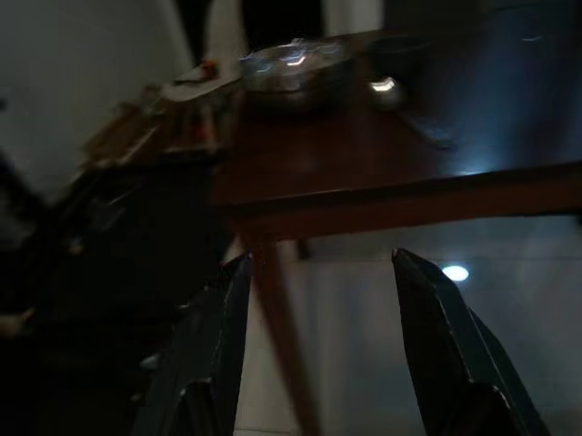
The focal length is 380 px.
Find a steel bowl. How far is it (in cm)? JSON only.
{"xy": [300, 76], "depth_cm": 50.1}
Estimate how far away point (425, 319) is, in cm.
8.5
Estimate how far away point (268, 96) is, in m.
0.512
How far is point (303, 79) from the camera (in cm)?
50.2
